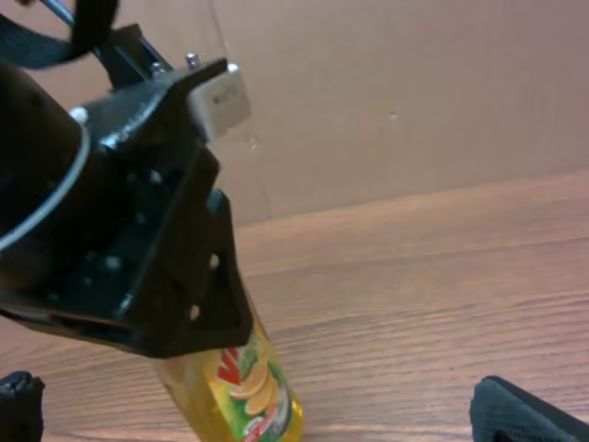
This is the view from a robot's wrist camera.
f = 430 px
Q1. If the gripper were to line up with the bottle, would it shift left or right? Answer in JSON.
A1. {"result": "left"}

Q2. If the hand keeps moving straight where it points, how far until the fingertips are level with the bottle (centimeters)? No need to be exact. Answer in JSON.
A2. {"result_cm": 8}

